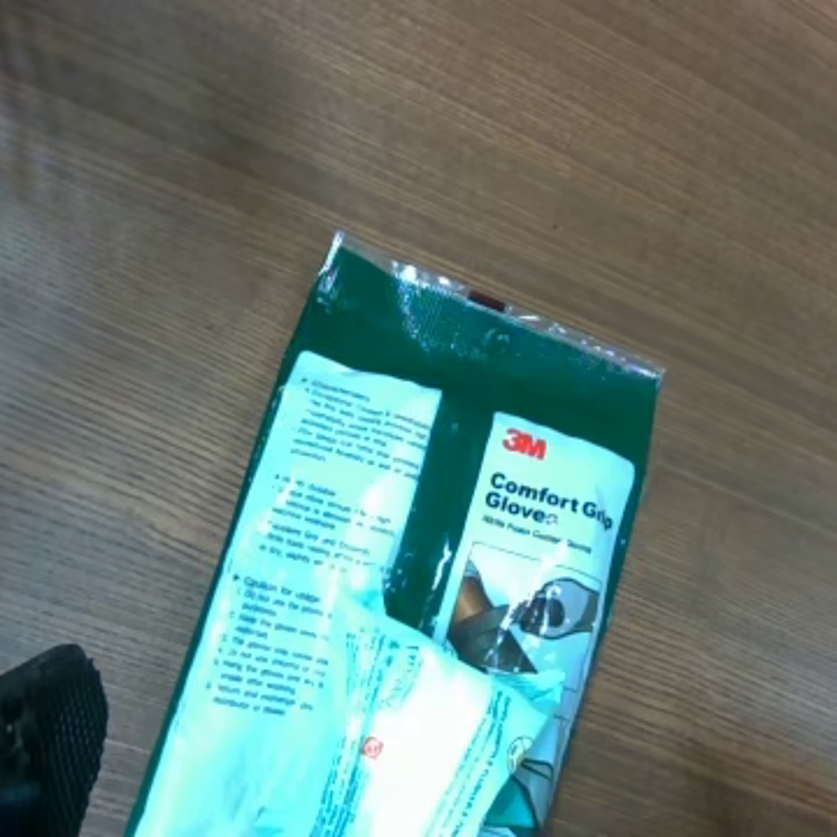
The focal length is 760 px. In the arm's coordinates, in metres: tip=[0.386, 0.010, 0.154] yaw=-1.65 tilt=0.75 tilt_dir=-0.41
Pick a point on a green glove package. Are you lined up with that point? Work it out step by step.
Green glove package: pixel (428, 580)
Spot straight below the gripper: (358, 641)
Gap right in the image ~ 0.022 m
Gap up in the image ~ 0.019 m
Image right, in the arm's axes = (cos(yaw), sin(yaw)) = (cos(-1.65), sin(-1.65)) = (-0.079, -0.997)
Image up, in the arm's axes = (-sin(yaw), cos(yaw)) = (0.997, -0.079)
Move = gap right * image right + gap up * image up = 0.022 * (-0.079, -0.997) + 0.019 * (0.997, -0.079) = (0.017, -0.023) m
New position = tip + move = (0.386, 0.010) + (0.017, -0.023) = (0.403, -0.013) m
Distance to move = sqrt(0.017**2 + (-0.023)**2) = 0.029 m
Lined up (within 0.02 m)? 0.029 >= 0.02, so no
